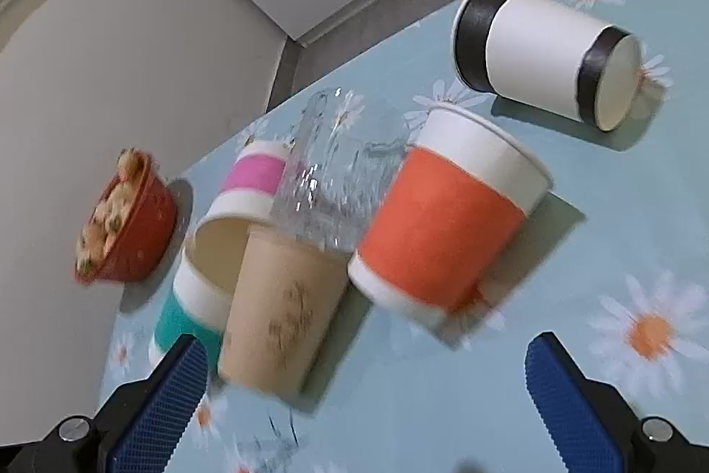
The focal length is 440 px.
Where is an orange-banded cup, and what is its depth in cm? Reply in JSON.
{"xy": [466, 185], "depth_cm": 17.9}
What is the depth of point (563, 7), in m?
0.192
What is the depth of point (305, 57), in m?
1.543
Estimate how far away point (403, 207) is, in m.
0.193
